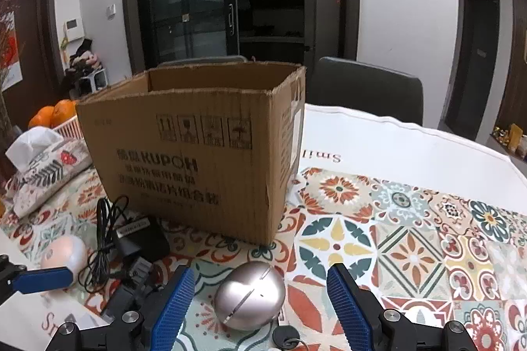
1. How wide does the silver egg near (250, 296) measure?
Looks like 51 millimeters.
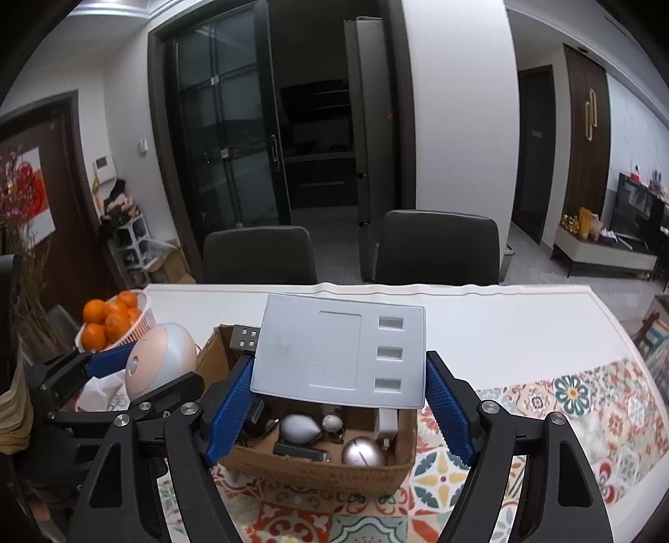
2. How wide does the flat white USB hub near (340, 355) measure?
Looks like 46 millimeters.
